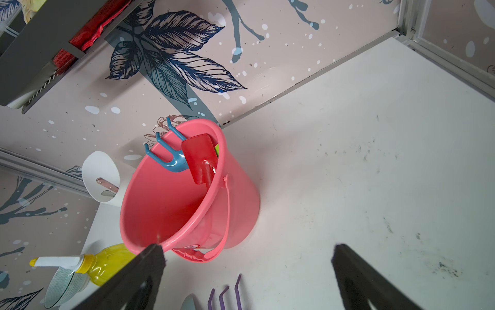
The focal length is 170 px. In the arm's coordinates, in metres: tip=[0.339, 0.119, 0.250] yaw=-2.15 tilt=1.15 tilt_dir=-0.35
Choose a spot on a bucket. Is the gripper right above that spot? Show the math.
Bucket: at (155, 206)
Going straight down, the gripper lands at: (319, 278)
Gap right in the image ≈ -0.265 m
Gap up in the image ≈ 0.106 m
Image right, in the arm's axes = (cos(yaw), sin(yaw)) = (cos(-2.15), sin(-2.15)) = (-0.547, -0.837)
Image up, in the arm's axes = (-sin(yaw), cos(yaw)) = (0.837, -0.547)
Move = gap right × image right + gap up × image up = -0.265 × (-0.547, -0.837) + 0.106 × (0.837, -0.547) = (0.234, 0.164) m
Target = tip + move = (0.339, 0.119) + (0.234, 0.164) = (0.573, 0.283) m
Distance to move = √(0.234² + 0.164²) = 0.286 m
Lined up (within 0.02 m)? 0.286 ≥ 0.02, so no
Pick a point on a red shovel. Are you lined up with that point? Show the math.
Red shovel: at (198, 150)
Going straight down, the gripper lands at: (319, 278)
Gap right in the image ≈ -0.163 m
Gap up in the image ≈ 0.189 m
Image right, in the arm's axes = (cos(yaw), sin(yaw)) = (cos(-2.15), sin(-2.15)) = (-0.547, -0.837)
Image up, in the arm's axes = (-sin(yaw), cos(yaw)) = (0.837, -0.547)
Move = gap right × image right + gap up × image up = -0.163 × (-0.547, -0.837) + 0.189 × (0.837, -0.547) = (0.247, 0.033) m
Target = tip + move = (0.339, 0.119) + (0.247, 0.033) = (0.586, 0.152) m
Distance to move = √(0.247² + 0.033²) = 0.249 m
Lined up (within 0.02 m)? 0.249 ≥ 0.02, so no
